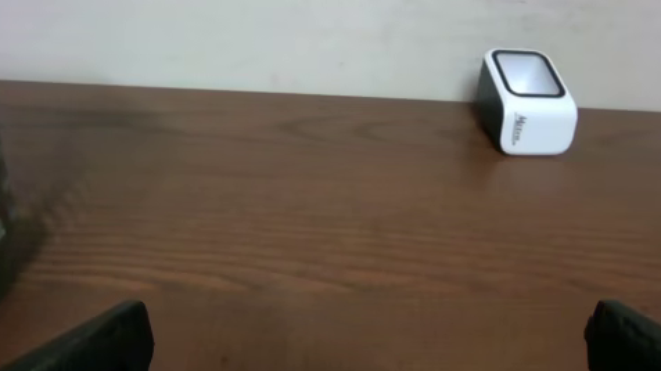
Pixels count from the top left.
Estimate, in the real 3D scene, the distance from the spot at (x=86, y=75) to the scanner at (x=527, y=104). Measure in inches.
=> 21.7
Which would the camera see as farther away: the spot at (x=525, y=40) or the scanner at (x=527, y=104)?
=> spot at (x=525, y=40)
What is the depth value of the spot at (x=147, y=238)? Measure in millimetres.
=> 349
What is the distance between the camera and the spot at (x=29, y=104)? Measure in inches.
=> 20.2
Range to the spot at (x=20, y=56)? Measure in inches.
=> 23.5
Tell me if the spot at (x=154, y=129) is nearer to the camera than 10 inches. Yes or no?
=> No
